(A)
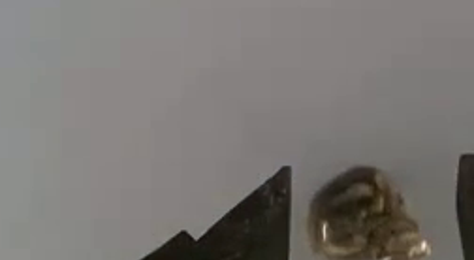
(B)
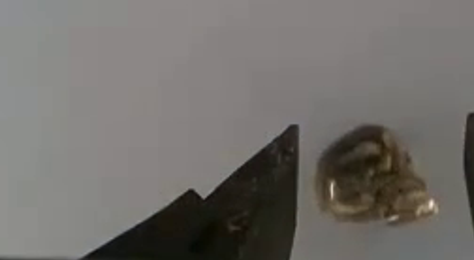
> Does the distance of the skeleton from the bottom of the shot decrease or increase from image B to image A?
Decrease.
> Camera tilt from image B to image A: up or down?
Up.
